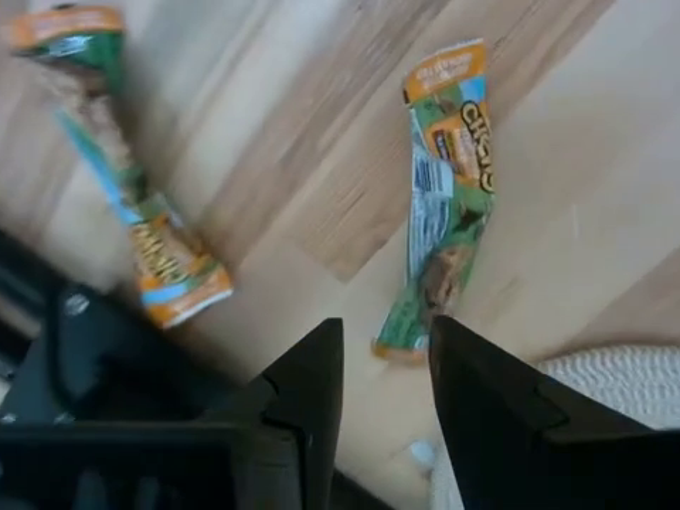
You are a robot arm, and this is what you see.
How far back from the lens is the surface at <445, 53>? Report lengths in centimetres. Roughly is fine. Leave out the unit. 16
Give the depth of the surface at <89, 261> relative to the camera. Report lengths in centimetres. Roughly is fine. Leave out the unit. 23
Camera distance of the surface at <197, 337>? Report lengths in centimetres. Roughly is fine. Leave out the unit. 24
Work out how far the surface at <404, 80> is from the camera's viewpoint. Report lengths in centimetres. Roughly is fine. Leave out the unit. 17
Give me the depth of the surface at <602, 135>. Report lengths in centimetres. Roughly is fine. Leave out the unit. 17
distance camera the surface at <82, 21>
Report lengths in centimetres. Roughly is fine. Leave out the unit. 18
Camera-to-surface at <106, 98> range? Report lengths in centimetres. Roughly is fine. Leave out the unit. 18
